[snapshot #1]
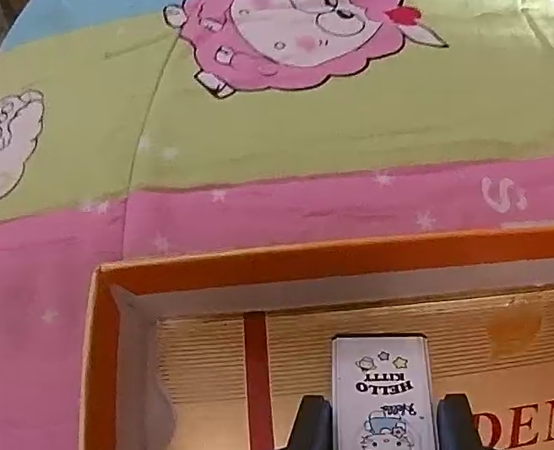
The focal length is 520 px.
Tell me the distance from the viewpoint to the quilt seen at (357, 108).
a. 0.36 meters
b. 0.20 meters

b

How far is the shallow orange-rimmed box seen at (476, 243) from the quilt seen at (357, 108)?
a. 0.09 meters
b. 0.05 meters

a

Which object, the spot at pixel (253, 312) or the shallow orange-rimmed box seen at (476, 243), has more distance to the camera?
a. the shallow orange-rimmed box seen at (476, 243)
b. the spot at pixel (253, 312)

b

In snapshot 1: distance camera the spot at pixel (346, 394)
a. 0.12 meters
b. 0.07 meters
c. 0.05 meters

a

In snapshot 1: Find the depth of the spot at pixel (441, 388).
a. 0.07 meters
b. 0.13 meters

b

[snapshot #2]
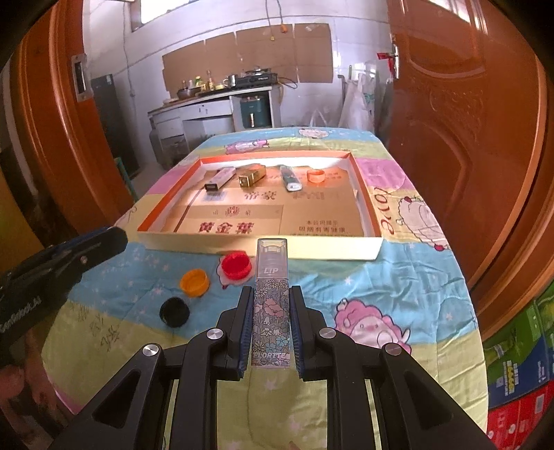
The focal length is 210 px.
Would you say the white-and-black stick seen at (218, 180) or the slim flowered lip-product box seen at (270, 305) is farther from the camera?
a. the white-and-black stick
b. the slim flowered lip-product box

a

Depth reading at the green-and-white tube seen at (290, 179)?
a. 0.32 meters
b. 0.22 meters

a

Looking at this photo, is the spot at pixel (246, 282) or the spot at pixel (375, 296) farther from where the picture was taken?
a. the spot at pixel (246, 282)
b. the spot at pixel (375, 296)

a

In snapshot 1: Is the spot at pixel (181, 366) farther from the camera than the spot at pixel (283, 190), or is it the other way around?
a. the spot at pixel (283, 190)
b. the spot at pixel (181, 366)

a

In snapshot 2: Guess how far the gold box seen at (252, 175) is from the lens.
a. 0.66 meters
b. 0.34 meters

b

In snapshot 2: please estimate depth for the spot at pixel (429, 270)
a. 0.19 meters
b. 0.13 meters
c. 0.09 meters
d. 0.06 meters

a

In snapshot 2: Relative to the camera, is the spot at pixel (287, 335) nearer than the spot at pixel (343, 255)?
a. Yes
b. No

a

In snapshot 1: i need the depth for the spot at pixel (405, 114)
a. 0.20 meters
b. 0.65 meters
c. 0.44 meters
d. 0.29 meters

a

